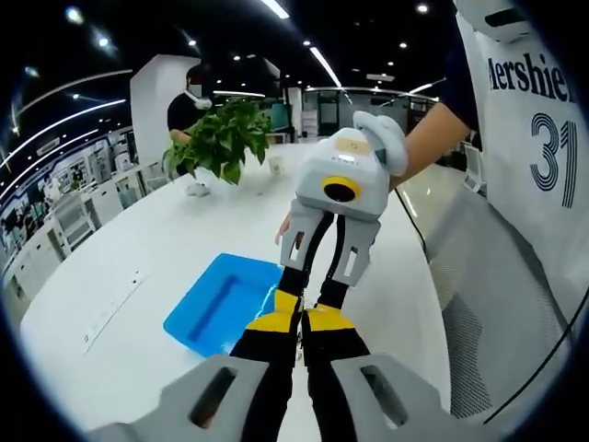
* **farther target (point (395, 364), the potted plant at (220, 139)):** potted plant at (220, 139)
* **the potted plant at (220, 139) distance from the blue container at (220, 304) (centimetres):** 43.9
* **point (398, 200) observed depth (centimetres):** 57.5
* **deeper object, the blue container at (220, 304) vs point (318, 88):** point (318, 88)
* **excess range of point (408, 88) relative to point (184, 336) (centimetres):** 404.3
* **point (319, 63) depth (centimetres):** 374.1
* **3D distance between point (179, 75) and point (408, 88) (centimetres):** 607.5
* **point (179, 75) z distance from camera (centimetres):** 217.5
